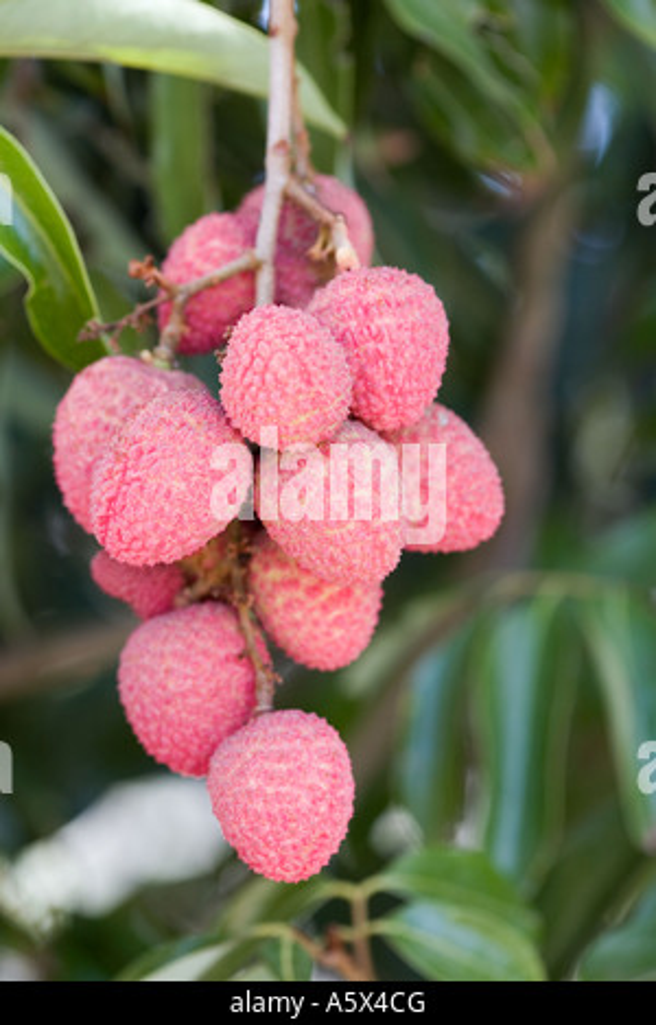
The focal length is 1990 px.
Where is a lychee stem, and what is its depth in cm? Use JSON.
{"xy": [248, 619], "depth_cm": 41.1}
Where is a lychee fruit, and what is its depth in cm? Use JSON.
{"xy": [169, 481], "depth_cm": 37.9}
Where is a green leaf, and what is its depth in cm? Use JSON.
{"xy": [523, 737], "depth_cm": 65.6}
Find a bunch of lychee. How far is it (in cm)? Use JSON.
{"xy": [265, 512], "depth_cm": 38.8}
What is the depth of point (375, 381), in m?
0.392
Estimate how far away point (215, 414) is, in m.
0.391
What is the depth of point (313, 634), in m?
0.409
